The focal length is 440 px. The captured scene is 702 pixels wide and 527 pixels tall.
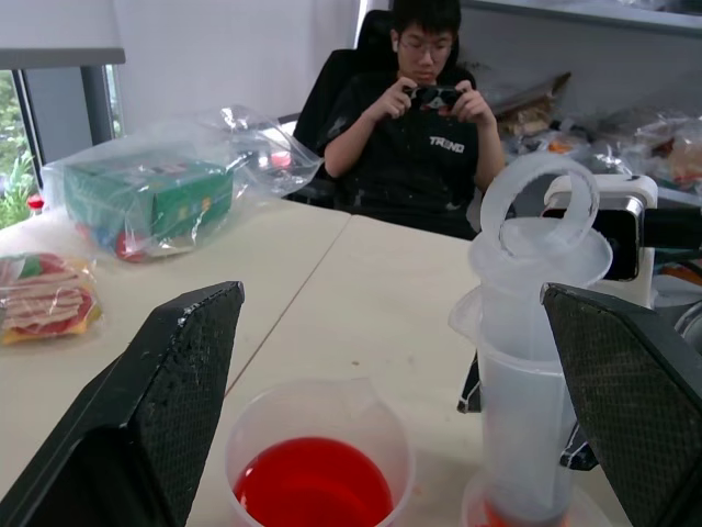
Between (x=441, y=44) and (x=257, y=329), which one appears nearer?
(x=257, y=329)

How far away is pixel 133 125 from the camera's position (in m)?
0.87

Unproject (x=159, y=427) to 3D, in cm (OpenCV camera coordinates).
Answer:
(-2.8, 2.3, 6.2)

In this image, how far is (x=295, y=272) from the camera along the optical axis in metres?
0.54

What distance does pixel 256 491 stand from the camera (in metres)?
0.23

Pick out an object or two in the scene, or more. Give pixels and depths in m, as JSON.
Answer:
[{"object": "person", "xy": [422, 99], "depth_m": 1.048}]

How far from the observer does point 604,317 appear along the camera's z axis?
0.08m

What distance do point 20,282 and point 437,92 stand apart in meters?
0.92

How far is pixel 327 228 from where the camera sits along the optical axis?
2.184 feet

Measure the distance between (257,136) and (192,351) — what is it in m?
0.66

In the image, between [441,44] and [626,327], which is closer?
[626,327]

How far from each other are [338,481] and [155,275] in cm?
34.6

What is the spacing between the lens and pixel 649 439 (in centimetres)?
6.5

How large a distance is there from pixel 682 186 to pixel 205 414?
169.7 centimetres

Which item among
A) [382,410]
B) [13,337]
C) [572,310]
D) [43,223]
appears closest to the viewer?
[572,310]

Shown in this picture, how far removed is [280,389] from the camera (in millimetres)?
252

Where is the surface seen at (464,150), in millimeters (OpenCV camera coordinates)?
(309, -315, 1180)

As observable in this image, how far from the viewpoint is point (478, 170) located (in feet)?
3.97
